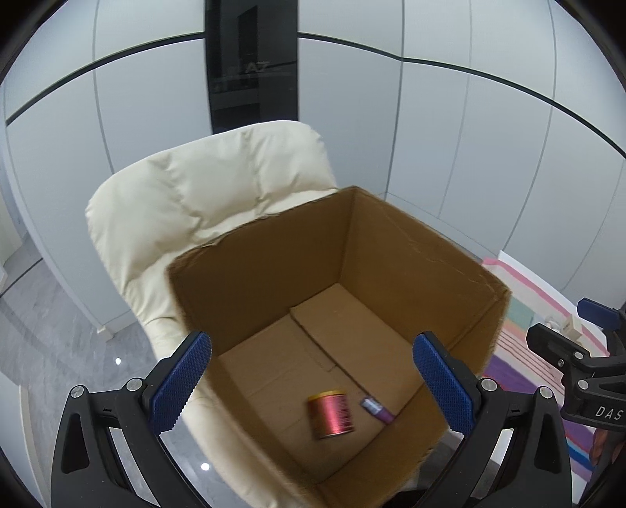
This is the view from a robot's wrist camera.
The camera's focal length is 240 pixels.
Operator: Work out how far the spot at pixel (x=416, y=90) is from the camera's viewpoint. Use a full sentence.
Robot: Looking through the camera, the spot at pixel (x=416, y=90) is about 39.8 in away.
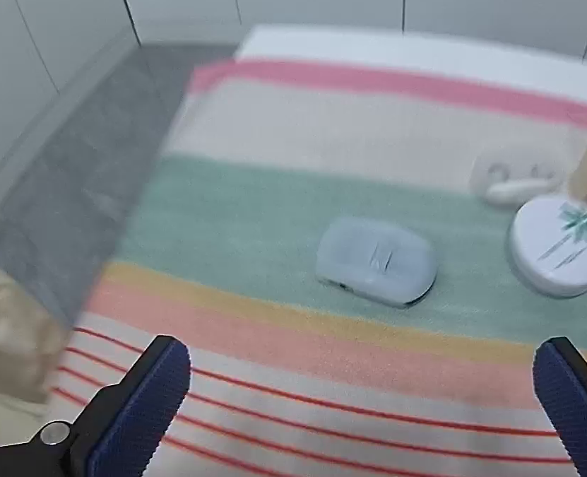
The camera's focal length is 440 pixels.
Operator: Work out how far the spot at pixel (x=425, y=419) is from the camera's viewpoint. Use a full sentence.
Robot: Looking through the camera, the spot at pixel (x=425, y=419) is about 6.5 in away.
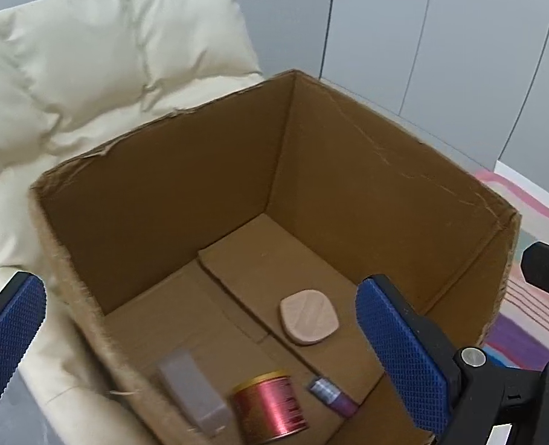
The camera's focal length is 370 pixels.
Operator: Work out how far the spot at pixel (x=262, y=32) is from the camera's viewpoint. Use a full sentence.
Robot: Looking through the camera, the spot at pixel (x=262, y=32) is about 46.2 in away.
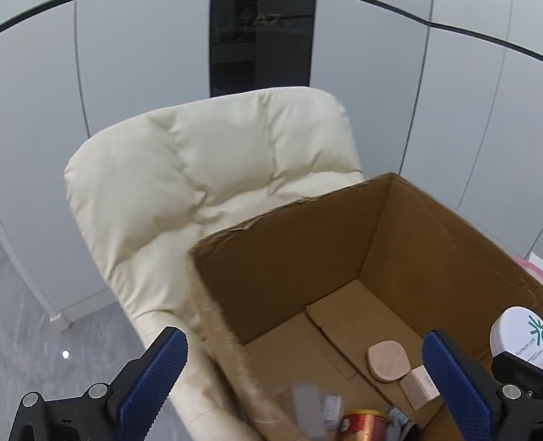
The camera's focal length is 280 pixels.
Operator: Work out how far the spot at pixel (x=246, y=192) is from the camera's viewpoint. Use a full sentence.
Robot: Looking through the camera, the spot at pixel (x=246, y=192) is about 18.9 in away.
